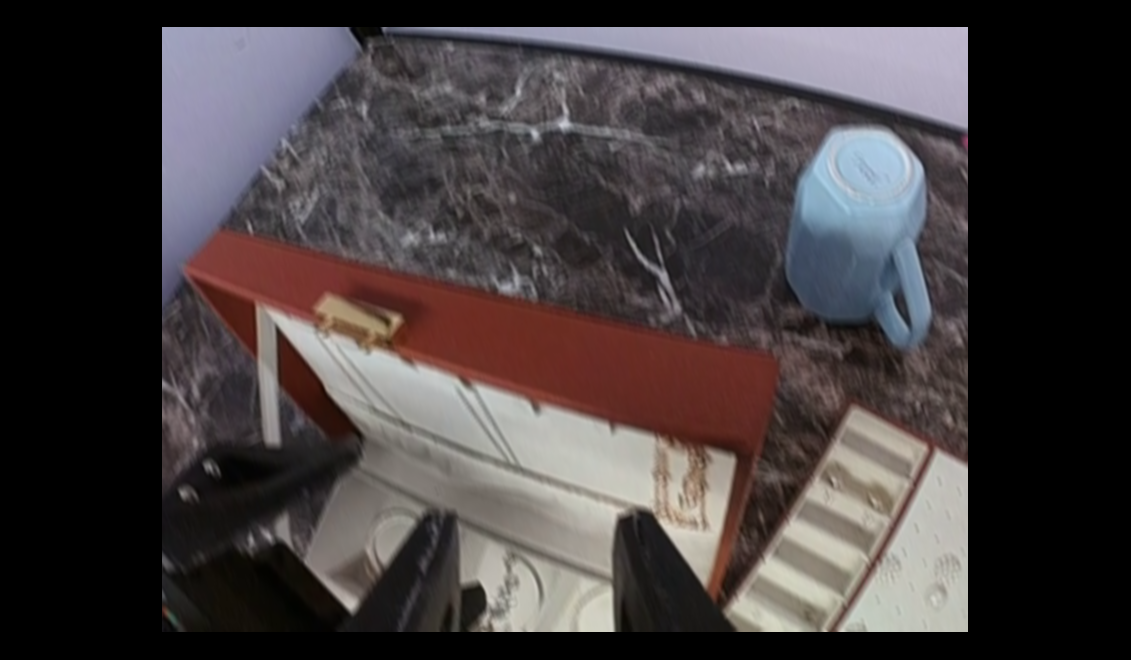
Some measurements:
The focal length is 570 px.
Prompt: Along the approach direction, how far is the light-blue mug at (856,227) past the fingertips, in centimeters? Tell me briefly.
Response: Around 17.4 cm forward.

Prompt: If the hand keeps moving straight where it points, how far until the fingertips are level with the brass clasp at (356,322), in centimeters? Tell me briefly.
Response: 7.4 cm from the fingertips.

